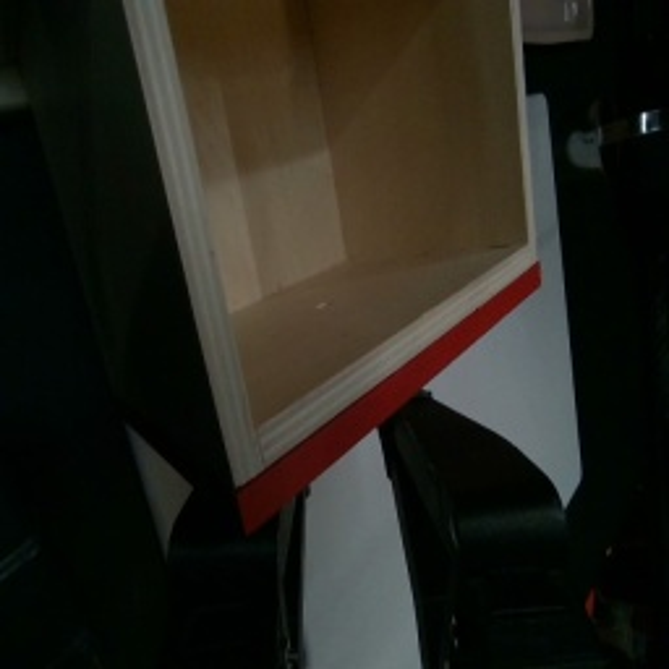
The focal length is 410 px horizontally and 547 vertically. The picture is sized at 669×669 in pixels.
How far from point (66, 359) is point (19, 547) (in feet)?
0.168

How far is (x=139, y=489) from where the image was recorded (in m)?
0.149

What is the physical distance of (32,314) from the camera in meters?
0.129

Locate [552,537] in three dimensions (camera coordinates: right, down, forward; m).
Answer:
(0.038, 0.026, 0.071)

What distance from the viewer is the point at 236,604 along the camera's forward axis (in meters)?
0.069

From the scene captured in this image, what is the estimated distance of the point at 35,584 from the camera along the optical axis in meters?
0.098

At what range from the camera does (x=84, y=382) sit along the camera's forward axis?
0.449 ft

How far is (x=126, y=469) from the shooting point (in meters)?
0.146

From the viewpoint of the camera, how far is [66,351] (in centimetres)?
13.4

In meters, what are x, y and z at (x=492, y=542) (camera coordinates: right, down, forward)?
(0.027, 0.026, 0.070)

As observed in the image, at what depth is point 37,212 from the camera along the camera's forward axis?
0.423 ft

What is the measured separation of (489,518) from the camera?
71 mm

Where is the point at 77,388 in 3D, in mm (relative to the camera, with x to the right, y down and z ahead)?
(-86, 12, 135)
